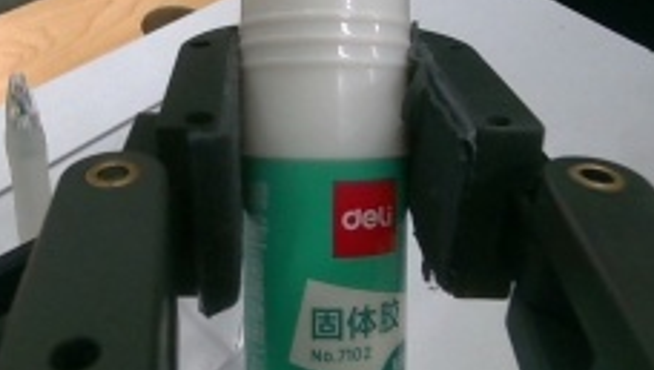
From where this photo was taken, how far away is the glue stick at column 328, row 271?
=> 9.6 centimeters
So how far is point column 549, row 365 from point column 589, row 1?
=> 121.2 centimeters
Report the depth value at point column 468, row 302.
=> 31.1 centimeters
how far away is point column 549, row 365 from the camera in this shot
=> 8.0 centimeters
What distance is point column 403, row 101 from the camera at?
=> 10.2 centimeters
